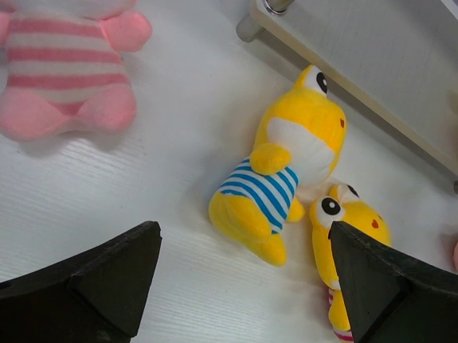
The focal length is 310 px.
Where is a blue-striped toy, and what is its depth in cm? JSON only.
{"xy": [301, 133], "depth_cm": 28.9}
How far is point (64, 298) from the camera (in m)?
0.076
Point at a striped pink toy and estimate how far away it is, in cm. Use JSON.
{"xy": [68, 81], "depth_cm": 21.6}
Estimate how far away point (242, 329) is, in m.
0.352
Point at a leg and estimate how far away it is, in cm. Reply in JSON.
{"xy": [29, 117], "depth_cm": 21.2}
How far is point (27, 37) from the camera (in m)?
0.203
